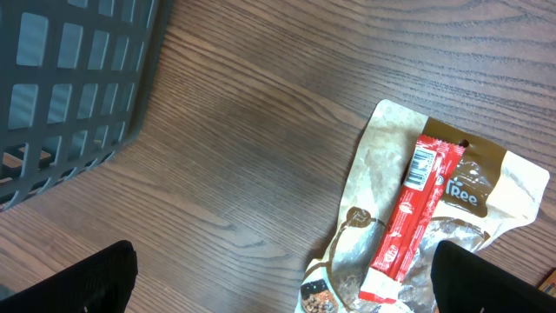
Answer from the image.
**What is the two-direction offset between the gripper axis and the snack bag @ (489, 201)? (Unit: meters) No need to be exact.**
It's 0.17 m right and 0.06 m down in the gripper's frame.

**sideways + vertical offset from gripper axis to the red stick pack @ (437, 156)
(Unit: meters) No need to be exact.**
Go 0.12 m right and 0.02 m down.

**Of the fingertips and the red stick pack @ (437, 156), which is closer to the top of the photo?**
The red stick pack @ (437, 156) is nearer the top of the photo than the fingertips.

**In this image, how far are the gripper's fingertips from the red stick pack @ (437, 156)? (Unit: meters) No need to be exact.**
It measures 0.17 m.

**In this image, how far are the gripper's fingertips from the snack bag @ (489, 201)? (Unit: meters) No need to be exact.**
It measures 0.22 m.

